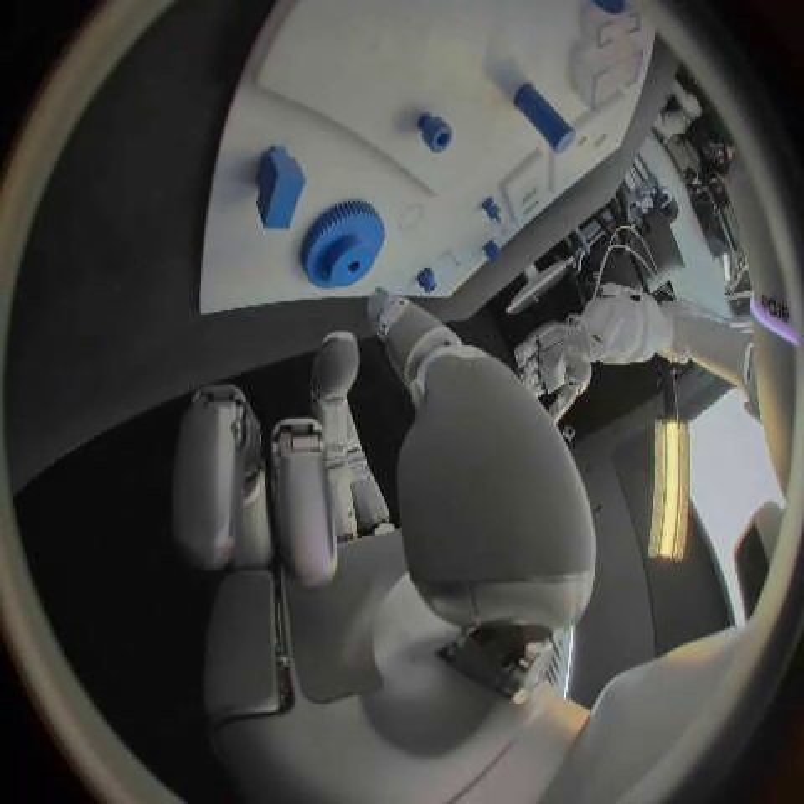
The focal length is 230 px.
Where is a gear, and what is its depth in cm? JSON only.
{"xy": [342, 243], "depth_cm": 12.4}
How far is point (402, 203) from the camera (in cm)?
14.2
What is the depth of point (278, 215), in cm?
7.3
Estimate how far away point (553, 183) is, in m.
0.199
